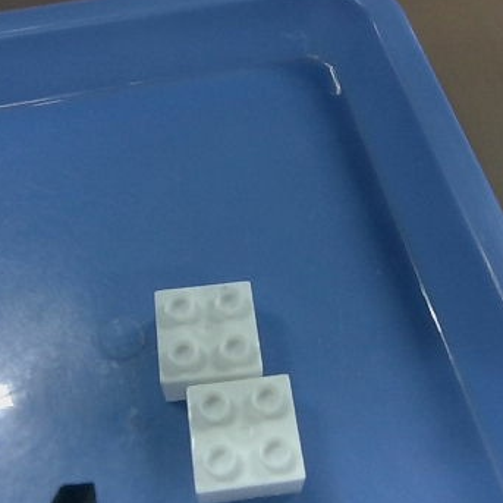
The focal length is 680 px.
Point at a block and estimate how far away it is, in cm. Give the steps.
Location: (242, 420)
Opposite edges: (236, 382), (252, 497)
Span in the image = sqrt((252 - 236)**2 + (497 - 382)**2) = 116 px
Actual span ~ 3.3 cm
Depth = focal length * actual span / span in the image = 680 * 3.3 / 116 = 19.3 cm
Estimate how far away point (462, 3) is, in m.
0.32
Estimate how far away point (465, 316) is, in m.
0.23
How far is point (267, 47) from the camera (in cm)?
29.0
